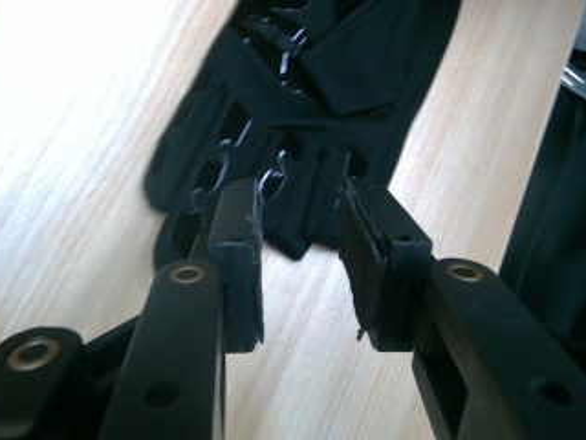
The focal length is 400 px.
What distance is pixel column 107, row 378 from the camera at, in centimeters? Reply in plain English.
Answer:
Pixel column 107, row 378 sits 6.5 cm from the camera.
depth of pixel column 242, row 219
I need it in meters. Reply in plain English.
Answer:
The camera is separated from pixel column 242, row 219 by 0.090 m.
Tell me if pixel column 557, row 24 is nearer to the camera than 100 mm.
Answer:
no
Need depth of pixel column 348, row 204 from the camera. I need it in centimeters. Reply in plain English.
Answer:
From the viewpoint of this photo, pixel column 348, row 204 is 10.5 cm away.
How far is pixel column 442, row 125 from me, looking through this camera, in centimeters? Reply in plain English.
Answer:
Pixel column 442, row 125 has a depth from the camera of 20.8 cm.
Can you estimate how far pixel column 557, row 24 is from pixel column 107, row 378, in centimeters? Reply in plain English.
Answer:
Measured point to point, pixel column 107, row 378 and pixel column 557, row 24 are 29.8 cm apart.
